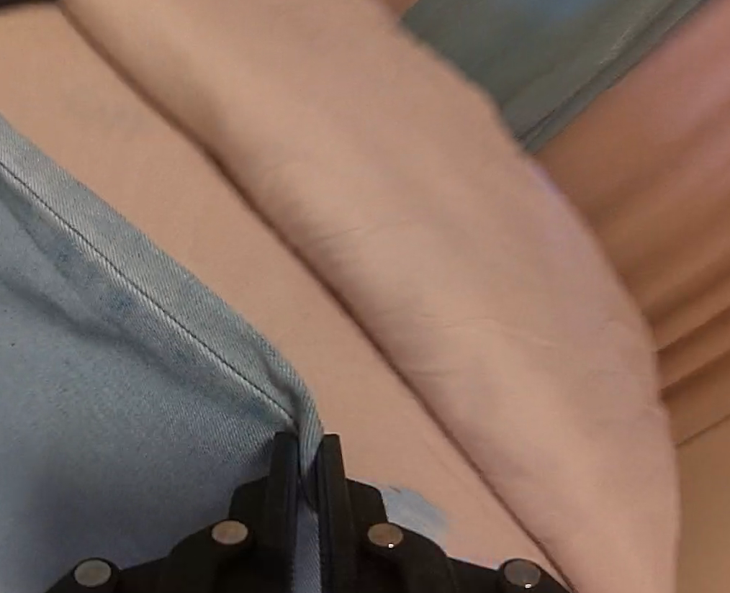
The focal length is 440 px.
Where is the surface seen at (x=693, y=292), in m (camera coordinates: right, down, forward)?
(0.752, -0.028, 0.821)

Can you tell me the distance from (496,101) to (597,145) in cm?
24.5

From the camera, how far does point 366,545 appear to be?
7.4 cm

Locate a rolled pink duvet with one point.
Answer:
(417, 191)

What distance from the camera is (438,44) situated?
93.3 centimetres

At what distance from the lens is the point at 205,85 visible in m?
0.227

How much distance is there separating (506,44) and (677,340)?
763 millimetres

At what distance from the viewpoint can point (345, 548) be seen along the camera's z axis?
0.073 m

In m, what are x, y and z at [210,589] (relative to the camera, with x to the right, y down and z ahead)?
(-0.024, 0.047, 0.058)

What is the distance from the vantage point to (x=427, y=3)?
89.6 centimetres

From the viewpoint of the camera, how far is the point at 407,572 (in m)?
0.066

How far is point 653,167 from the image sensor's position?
0.801m

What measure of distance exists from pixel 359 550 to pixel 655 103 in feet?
3.383

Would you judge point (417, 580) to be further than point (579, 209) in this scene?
No

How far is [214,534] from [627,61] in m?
1.049

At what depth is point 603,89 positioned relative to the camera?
79.3 centimetres

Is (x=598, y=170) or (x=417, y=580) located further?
(x=598, y=170)
